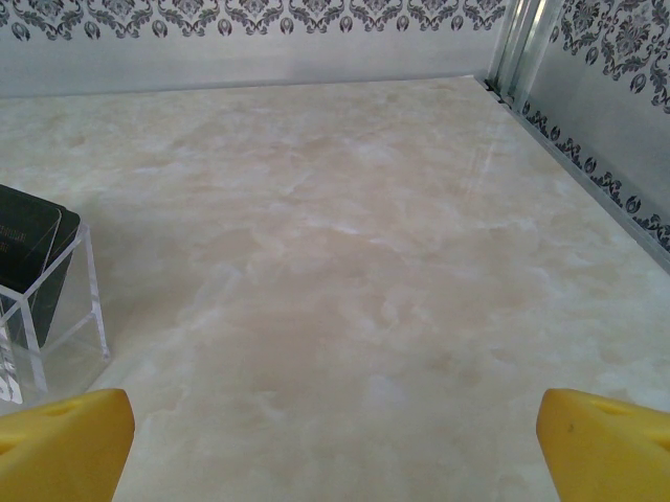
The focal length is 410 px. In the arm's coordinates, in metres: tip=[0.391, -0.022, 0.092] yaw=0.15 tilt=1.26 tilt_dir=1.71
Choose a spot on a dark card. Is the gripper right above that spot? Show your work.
Dark card: at (31, 246)
Going straight down, the gripper lands: below the image
Gap right in the image ≈ -0.115 m
Gap up in the image ≈ 0.071 m
Image right, in the arm's axes = (cos(yaw), sin(yaw)) = (cos(0.15), sin(0.15)) = (0.989, 0.149)
Image up, in the arm's axes = (-sin(yaw), cos(yaw)) = (-0.149, 0.989)
Move = gap right · image right + gap up · image up = -0.115 · (0.989, 0.149) + 0.071 · (-0.149, 0.989) = (-0.124, 0.053) m
New position = tip + move = (0.391, -0.022) + (-0.124, 0.053) = (0.267, 0.031) m
Distance to move = √((-0.124)² + 0.053²) = 0.135 m
Lined up (within 0.02 m)? 0.135 ≥ 0.02, so no
